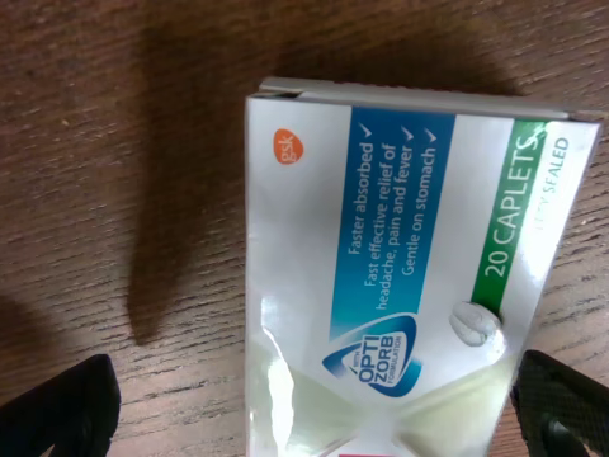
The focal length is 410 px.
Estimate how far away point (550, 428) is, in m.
0.083
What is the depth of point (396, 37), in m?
0.076
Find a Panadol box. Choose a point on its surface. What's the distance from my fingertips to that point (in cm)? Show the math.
Where the fingertips would meet: pixel (315, 375), depth ~ 9.5 cm
Panadol box: pixel (414, 183), depth ~ 6.1 cm
Ahead = object depth - fingertip depth = 6.1 - 9.5 = -3.4 cm
Right of the fingertips ~ 1.5 cm
Down from the fingertips ~ -4.1 cm
Distance = sqrt(ahead**2 + right**2 + down**2) = sqrt((-3.4)**2 + 1.5**2 + (-4.1)**2) = 5.5 cm
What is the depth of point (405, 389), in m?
0.076
